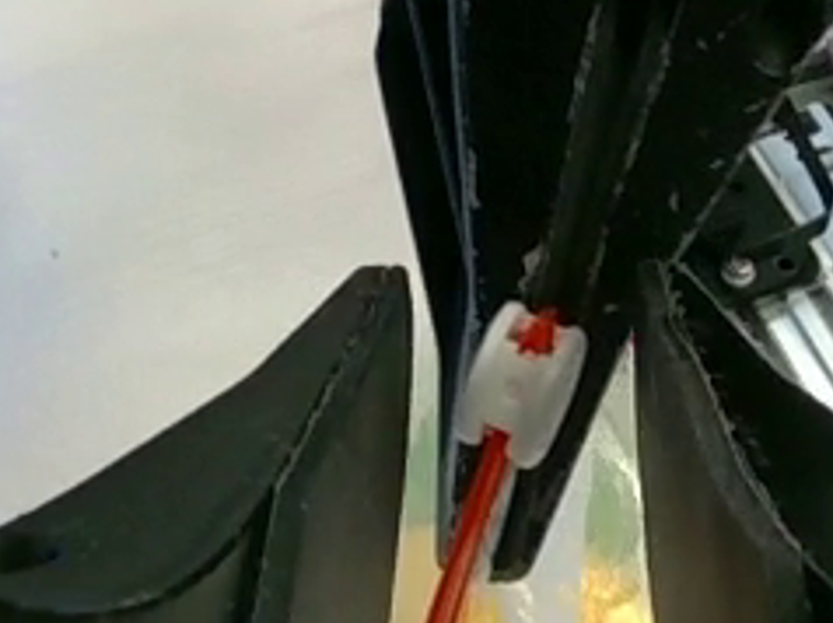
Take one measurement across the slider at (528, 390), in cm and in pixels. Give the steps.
True span: about 1.3 cm
Edges: (469, 366), (569, 408)
Span in the image = sqrt((569 - 469)^2 + (408 - 366)^2) = 108 px
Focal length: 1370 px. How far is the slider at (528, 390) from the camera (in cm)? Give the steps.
Distance from the camera = focal length * true span / span in the image = 1370 * 1.3 / 108 = 16.5 cm
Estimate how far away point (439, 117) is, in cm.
17.3
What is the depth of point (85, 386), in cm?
49.9
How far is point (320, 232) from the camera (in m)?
0.547
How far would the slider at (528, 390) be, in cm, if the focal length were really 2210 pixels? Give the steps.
Distance from the camera = focal length * true span / span in the image = 2210 * 1.3 / 108 = 26.6 cm
